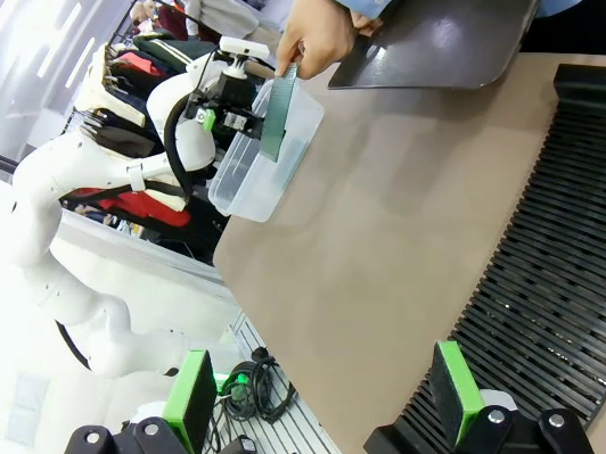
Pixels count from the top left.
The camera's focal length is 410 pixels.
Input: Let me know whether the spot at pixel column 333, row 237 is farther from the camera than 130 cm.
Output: No.
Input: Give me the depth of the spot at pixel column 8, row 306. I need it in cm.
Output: 151.6 cm.
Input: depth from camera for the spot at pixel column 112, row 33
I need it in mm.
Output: 3641 mm.
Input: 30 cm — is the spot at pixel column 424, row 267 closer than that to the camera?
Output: No.
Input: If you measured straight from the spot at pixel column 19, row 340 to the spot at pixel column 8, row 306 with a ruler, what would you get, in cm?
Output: 17.4 cm.
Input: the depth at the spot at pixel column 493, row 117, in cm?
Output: 49.2 cm.
